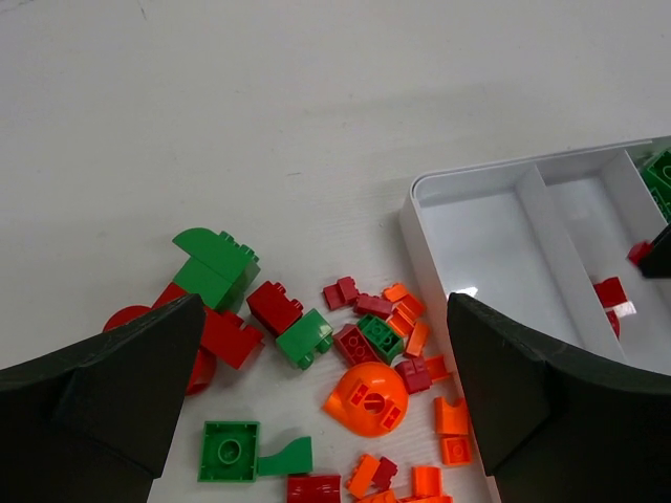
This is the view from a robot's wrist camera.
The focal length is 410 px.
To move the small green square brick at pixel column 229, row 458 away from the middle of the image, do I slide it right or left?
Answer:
left
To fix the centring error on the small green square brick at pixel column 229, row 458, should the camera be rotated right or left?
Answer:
left
